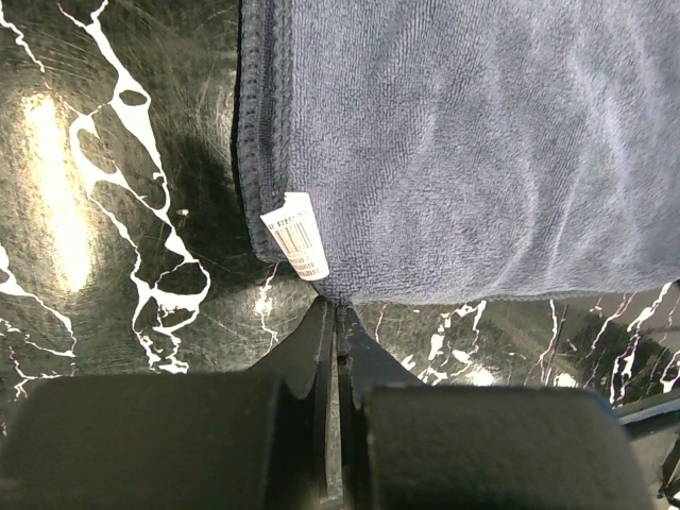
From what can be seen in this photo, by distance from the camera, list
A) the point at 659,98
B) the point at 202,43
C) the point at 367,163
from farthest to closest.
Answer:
the point at 659,98, the point at 367,163, the point at 202,43

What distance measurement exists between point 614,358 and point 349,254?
226 millimetres

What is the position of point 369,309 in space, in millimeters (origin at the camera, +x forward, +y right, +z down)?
(184, 12, 23)

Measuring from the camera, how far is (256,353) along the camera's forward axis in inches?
6.71

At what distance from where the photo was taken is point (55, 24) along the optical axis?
0.111m

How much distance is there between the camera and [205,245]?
0.147 meters

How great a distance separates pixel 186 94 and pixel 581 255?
0.617 ft

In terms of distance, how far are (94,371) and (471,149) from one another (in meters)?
0.165

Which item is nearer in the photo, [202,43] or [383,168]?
[202,43]

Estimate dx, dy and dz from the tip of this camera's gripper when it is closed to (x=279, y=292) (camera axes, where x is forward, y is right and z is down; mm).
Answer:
(15, -23, -6)

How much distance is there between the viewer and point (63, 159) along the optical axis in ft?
0.400

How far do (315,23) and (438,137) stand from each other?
5.9 centimetres

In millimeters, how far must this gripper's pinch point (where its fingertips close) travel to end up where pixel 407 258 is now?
35

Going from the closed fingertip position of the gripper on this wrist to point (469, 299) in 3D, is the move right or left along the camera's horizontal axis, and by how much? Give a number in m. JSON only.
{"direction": "right", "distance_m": 0.058}

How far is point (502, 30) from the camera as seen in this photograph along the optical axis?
154mm

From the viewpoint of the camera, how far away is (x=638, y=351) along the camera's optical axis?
280 millimetres

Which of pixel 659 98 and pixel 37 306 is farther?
pixel 659 98

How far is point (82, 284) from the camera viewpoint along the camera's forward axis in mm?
136

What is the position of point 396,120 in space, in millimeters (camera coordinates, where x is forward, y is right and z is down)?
(148, 20, -50)

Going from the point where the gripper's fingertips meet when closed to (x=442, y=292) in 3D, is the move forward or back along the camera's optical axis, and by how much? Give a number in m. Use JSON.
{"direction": "forward", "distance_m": 0.023}

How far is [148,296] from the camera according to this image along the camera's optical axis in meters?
0.146

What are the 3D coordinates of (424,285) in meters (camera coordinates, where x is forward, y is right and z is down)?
(0.166, 0.033, 0.011)

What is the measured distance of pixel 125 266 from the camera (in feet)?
0.457

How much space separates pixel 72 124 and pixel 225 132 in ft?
0.143

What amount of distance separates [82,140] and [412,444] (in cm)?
12.9

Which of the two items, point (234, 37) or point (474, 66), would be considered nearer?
point (234, 37)

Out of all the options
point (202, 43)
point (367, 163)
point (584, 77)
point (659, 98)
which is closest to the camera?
point (202, 43)
